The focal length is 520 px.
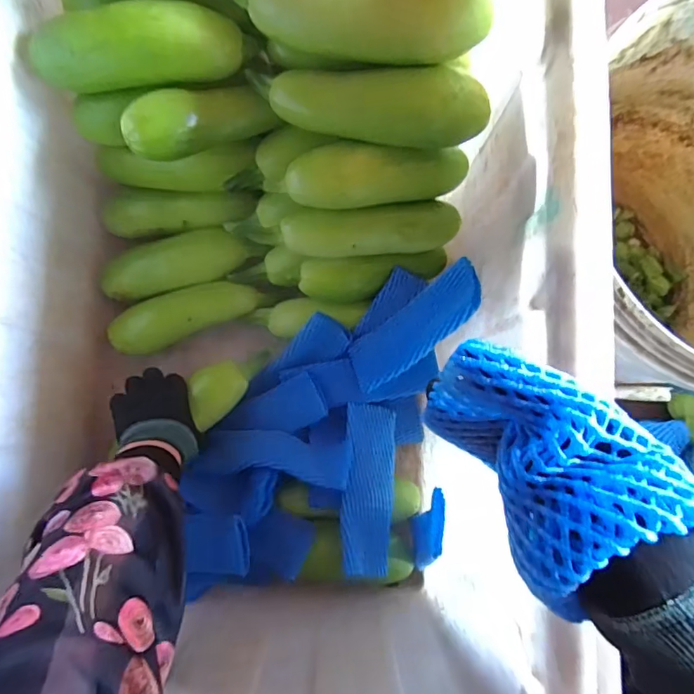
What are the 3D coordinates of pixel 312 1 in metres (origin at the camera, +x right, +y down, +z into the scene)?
(-0.027, -0.276, 0.418)

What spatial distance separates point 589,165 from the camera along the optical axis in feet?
1.06

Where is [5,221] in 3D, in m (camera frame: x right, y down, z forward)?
(-0.311, -0.114, 0.476)

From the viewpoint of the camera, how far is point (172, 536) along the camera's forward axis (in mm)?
406

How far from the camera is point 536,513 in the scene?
0.21m

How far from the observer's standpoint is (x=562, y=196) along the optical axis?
32.8 cm

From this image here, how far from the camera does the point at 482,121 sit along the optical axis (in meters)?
0.47

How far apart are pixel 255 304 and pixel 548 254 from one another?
39.6 centimetres

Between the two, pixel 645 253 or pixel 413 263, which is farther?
pixel 645 253

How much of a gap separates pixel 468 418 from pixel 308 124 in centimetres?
35.5

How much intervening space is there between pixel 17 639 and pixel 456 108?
0.48 meters

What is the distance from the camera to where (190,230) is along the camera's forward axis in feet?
2.07

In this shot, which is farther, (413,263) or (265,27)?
(413,263)

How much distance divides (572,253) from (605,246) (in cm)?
2.2

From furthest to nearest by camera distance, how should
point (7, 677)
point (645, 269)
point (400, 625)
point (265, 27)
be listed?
point (645, 269) > point (400, 625) > point (265, 27) > point (7, 677)

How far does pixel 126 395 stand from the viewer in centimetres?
56.9

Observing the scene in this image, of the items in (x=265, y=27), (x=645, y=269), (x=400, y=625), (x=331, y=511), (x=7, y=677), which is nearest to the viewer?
(x=7, y=677)

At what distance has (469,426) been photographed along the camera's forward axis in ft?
0.85

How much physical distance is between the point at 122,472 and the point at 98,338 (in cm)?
27.1

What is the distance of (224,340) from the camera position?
667 mm

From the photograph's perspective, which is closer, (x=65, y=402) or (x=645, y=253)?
(x=65, y=402)

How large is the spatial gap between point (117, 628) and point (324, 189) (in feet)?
1.25

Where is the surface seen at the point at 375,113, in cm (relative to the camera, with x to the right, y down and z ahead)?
(2.5, -20.8, 46.6)
